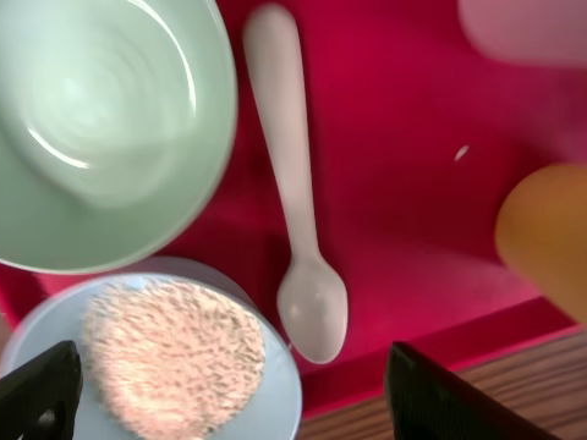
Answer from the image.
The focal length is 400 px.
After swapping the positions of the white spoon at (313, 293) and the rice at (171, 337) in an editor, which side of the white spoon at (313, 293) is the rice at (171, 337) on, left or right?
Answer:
Right.
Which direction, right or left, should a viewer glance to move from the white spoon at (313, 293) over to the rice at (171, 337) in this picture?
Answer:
Left.
